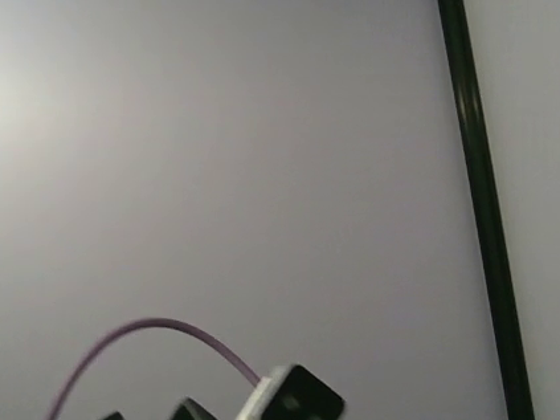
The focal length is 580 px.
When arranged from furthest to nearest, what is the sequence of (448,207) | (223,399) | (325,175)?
(448,207) > (325,175) > (223,399)

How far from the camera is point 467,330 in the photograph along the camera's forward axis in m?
0.942

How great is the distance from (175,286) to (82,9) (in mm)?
385

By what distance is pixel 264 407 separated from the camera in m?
0.297

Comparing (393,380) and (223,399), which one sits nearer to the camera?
(223,399)

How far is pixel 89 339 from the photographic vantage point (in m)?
0.714

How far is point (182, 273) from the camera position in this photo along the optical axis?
76.8 cm

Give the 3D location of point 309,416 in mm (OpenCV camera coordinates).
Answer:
(15, 110, 304)

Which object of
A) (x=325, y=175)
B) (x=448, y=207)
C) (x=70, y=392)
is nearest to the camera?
(x=70, y=392)

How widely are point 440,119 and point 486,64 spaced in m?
0.105

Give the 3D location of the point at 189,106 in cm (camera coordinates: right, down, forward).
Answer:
(-12.5, -14.1, 78.4)

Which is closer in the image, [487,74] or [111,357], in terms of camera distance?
[111,357]

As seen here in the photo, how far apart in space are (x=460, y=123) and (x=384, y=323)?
0.344 meters

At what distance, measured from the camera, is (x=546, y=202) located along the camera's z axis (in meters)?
0.857

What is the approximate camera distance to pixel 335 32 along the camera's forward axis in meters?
0.875

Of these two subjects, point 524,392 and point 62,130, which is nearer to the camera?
point 62,130

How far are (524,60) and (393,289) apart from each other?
0.379 m

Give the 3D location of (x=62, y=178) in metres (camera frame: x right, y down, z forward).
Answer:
(-0.279, -0.041, 0.715)

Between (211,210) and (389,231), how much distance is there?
0.936 ft

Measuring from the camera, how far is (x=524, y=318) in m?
0.928

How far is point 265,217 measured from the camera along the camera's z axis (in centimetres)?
81.9

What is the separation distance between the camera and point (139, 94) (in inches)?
29.87

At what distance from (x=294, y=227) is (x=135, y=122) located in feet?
0.879
